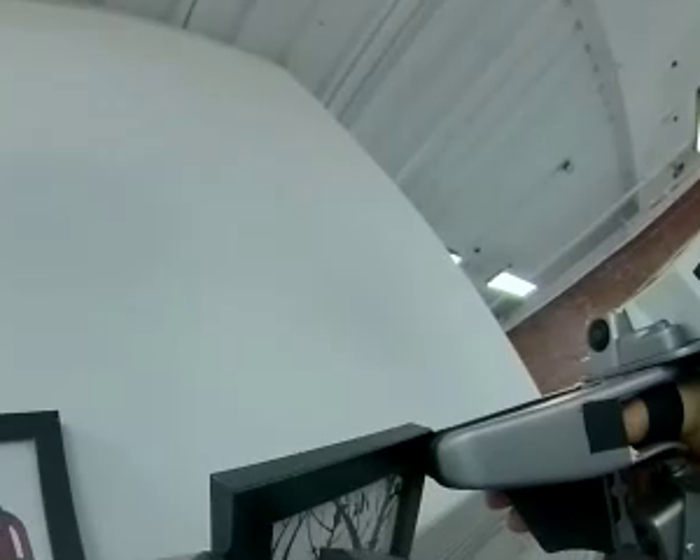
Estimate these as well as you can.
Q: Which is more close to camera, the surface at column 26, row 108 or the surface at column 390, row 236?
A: the surface at column 26, row 108
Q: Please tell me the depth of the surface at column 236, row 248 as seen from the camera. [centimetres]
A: roughly 37.3 cm
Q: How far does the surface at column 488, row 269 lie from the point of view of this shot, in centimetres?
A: roughly 384.4 cm
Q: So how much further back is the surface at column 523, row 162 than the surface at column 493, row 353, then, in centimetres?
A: roughly 204.5 cm
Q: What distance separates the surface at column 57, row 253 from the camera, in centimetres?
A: roughly 23.0 cm
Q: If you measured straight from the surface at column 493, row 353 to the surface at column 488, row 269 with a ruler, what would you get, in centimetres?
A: roughly 343.7 cm
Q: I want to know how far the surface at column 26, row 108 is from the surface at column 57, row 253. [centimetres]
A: roughly 29.3 cm
